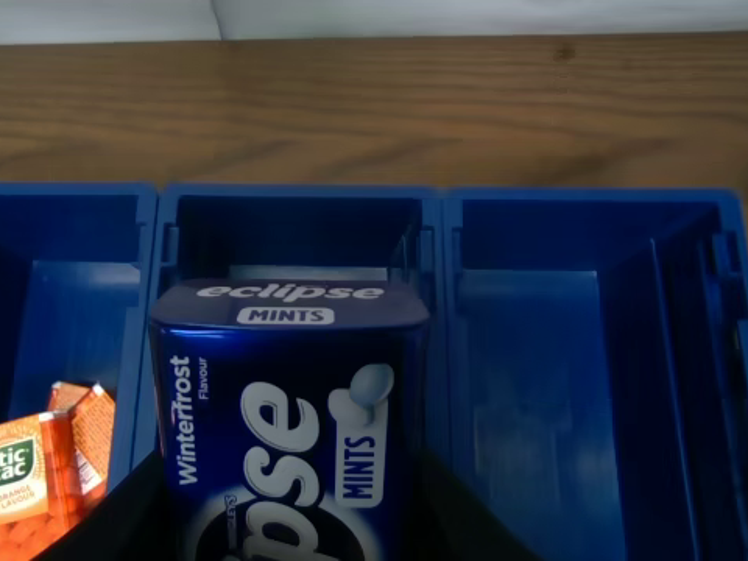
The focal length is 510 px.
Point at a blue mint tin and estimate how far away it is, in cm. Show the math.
Pixel: (284, 407)
Edge pixels: (159, 419), (419, 419)
Apparent size = 419 - 159 = 260 px
Actual size ≈ 3.6 cm
Depth = focal length × actual size / apparent size = 510 × 3.6 / 260 = 7.1 cm
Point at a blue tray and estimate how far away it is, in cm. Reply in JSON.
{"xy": [594, 200], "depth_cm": 17.5}
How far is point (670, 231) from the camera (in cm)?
19.2
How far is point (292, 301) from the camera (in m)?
0.075
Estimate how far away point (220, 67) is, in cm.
29.0
